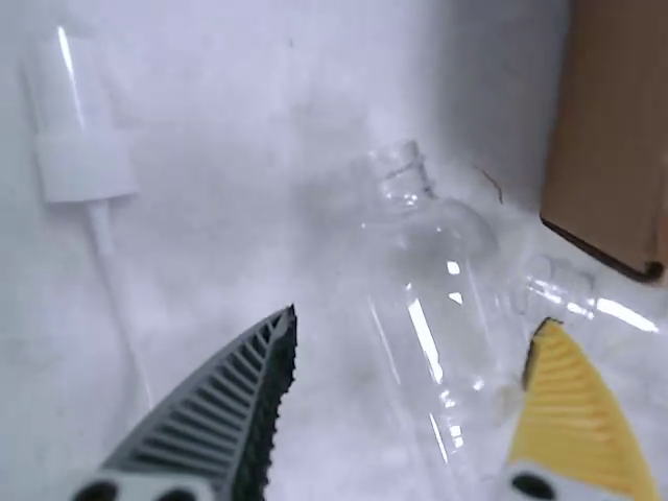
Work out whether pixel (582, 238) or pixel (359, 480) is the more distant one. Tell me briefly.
Pixel (359, 480) is the more distant one.
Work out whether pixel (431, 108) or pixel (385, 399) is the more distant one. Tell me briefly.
Pixel (385, 399) is the more distant one.
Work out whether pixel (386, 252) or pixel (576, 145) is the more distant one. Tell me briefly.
Pixel (386, 252) is the more distant one.
